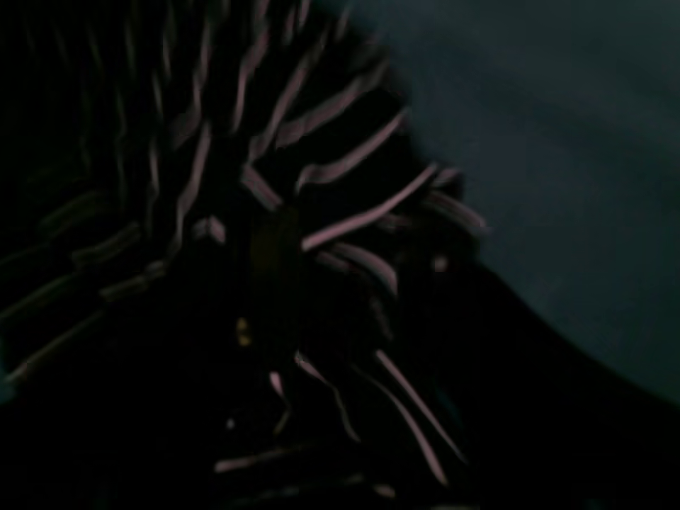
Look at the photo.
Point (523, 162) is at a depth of 211 millimetres.
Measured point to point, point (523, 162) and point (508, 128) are 21 millimetres apart.
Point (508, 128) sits 213 millimetres from the camera.
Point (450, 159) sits 213 millimetres from the camera.
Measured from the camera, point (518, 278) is 209 millimetres away.
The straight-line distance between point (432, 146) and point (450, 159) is 12 millimetres.
